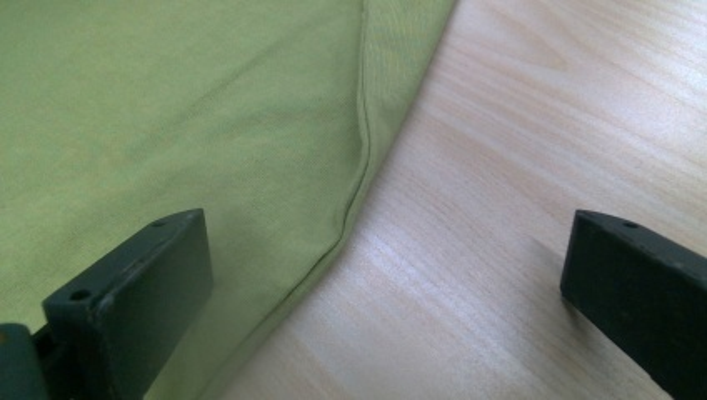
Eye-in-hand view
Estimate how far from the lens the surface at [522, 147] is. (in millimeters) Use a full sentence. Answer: The camera sees the surface at [522, 147] at a depth of 120 millimeters.
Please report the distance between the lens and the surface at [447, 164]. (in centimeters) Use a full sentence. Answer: From the viewpoint of this photo, the surface at [447, 164] is 11.7 centimeters away.
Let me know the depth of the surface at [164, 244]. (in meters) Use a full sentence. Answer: The surface at [164, 244] is at a depth of 0.069 meters.
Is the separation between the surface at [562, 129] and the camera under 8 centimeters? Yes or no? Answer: No
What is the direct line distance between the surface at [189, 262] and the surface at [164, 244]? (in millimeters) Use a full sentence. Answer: From the surface at [189, 262] to the surface at [164, 244] it is 9 millimeters.
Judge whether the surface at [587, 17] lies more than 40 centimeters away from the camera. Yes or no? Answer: No
